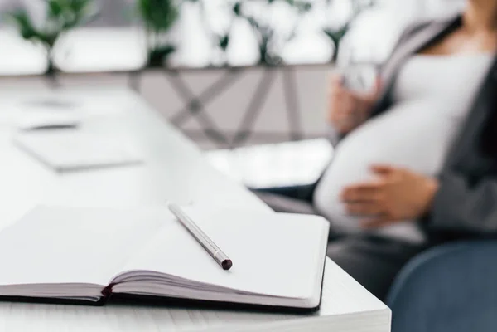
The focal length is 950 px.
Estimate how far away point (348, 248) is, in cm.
99.1
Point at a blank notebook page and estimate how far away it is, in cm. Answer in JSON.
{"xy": [248, 248], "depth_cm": 70.0}
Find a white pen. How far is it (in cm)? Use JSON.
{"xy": [201, 237], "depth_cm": 70.2}
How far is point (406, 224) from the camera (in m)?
1.011
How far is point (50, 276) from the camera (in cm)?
66.9
